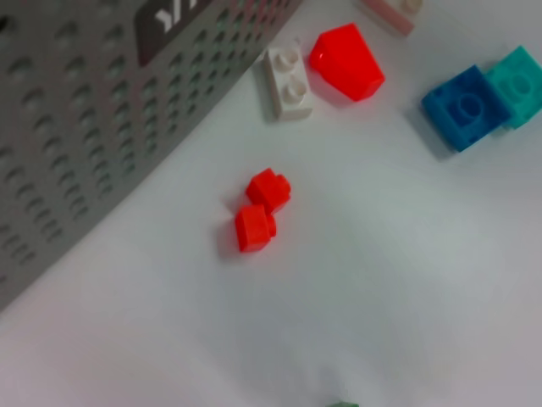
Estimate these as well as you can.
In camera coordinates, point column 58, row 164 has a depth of 12.6 cm.
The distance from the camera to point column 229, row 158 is 22.4 cm.
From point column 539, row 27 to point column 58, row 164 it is 27.2 cm.
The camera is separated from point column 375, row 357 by 21.2 cm.
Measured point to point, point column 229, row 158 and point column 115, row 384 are 10.0 cm apart.
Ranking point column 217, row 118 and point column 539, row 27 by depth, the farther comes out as point column 539, row 27.
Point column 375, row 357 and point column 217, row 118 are 12.2 cm apart.
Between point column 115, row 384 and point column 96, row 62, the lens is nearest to point column 96, row 62.
